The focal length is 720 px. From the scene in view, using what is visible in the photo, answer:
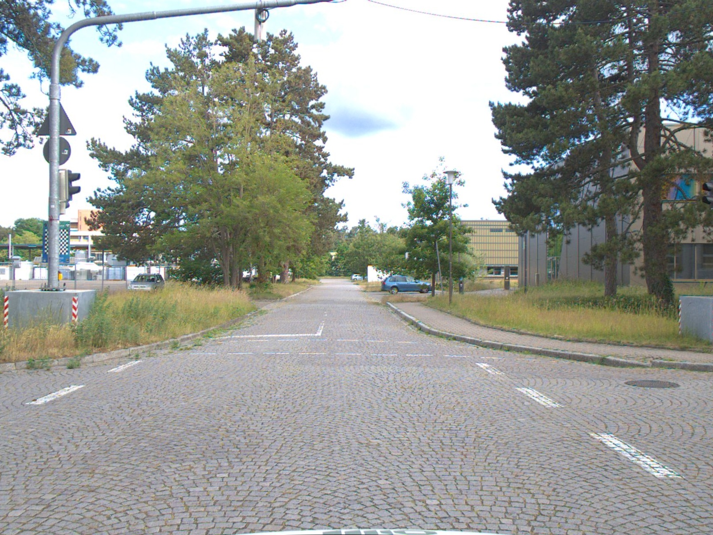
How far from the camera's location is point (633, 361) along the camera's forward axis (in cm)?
1418

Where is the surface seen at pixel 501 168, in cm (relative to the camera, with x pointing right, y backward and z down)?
(651, -3231, -422)

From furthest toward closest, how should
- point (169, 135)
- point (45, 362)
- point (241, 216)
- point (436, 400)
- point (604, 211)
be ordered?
point (169, 135)
point (241, 216)
point (604, 211)
point (45, 362)
point (436, 400)

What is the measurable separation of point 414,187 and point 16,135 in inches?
964

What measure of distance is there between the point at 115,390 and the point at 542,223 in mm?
22382

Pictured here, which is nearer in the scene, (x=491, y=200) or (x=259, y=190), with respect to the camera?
(x=491, y=200)

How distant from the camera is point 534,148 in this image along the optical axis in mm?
33678

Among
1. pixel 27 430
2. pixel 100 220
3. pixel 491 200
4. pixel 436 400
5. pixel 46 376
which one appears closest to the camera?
pixel 27 430

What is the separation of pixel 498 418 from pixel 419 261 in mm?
32436

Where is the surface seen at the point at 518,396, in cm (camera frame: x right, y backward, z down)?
(204, -911, 154)

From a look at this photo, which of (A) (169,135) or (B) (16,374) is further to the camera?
(A) (169,135)

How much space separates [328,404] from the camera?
8.40m

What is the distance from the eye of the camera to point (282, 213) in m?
41.5

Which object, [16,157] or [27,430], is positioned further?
[16,157]

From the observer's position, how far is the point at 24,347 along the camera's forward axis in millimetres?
12149

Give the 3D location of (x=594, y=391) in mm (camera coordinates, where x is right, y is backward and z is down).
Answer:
(3108, -9488, 1545)

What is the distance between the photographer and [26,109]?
20.3 metres

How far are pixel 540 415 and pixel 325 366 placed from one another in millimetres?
4640

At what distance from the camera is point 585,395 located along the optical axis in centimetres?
918

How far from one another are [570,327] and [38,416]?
1391 cm

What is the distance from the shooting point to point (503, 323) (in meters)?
20.0

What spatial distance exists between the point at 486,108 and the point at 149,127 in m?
26.4

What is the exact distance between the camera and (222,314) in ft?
77.4
